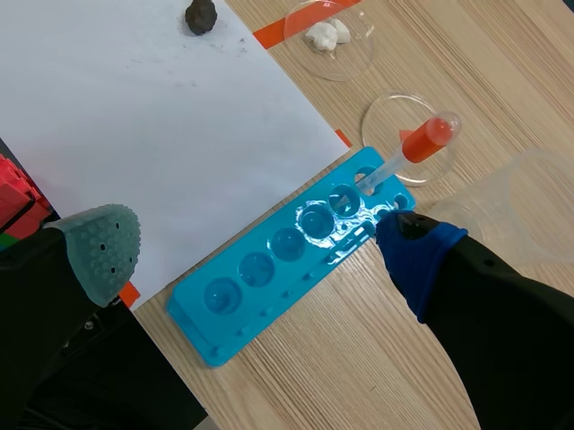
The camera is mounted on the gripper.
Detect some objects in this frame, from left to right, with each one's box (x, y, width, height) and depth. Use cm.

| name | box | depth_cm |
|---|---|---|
| white paper sheet | [0, 0, 346, 307] | 27.1 |
| red plastic block | [0, 155, 50, 84] | 21.5 |
| dark brown rock | [185, 0, 32, 35] | 29.0 |
| clear petri dish | [284, 0, 90, 81] | 33.8 |
| white chalky lump | [305, 19, 46, 32] | 32.3 |
| clear petri dish | [361, 91, 96, 95] | 33.6 |
| clear plastic cup | [429, 150, 145, 115] | 34.7 |

